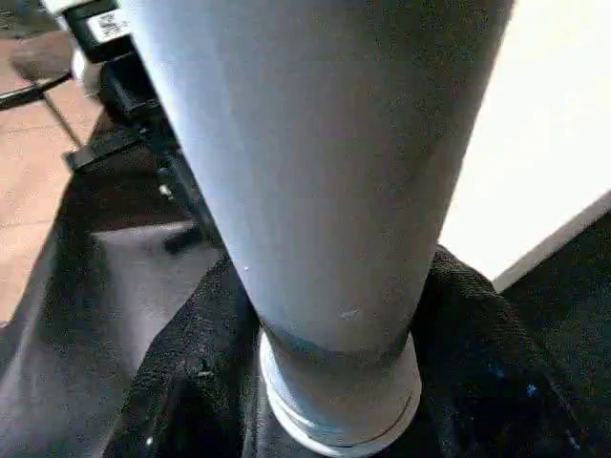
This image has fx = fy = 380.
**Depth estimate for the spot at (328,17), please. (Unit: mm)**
34 millimeters

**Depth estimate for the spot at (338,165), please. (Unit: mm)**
45 millimeters

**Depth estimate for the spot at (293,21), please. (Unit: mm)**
34 millimeters

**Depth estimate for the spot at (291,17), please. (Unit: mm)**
34 millimeters

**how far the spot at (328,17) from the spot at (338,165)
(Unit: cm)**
1.6 centimeters

